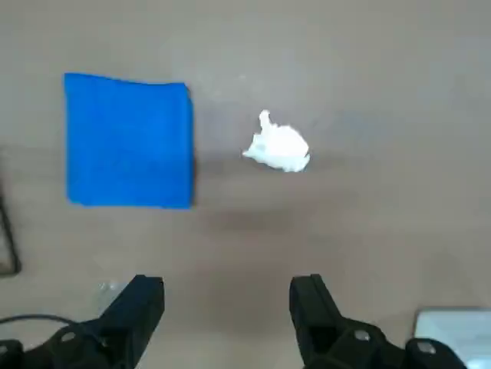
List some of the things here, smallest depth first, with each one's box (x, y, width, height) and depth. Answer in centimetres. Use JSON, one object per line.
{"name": "blue folded cloth", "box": [64, 73, 129, 135], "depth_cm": 42.4}
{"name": "white crumpled tissue", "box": [242, 110, 68, 62], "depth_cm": 44.0}
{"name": "black frame", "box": [0, 187, 21, 90], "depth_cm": 48.8}
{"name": "clear plastic piece", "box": [96, 281, 32, 34], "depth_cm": 50.4}

